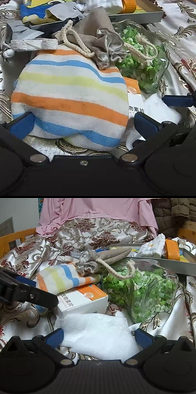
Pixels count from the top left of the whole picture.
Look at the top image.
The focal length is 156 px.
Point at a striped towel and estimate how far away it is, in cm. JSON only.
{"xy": [70, 95], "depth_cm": 13.6}
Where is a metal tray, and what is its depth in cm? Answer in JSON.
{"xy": [136, 17], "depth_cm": 34.7}
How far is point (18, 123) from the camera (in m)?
0.108
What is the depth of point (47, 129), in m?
0.131
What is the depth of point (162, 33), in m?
0.390
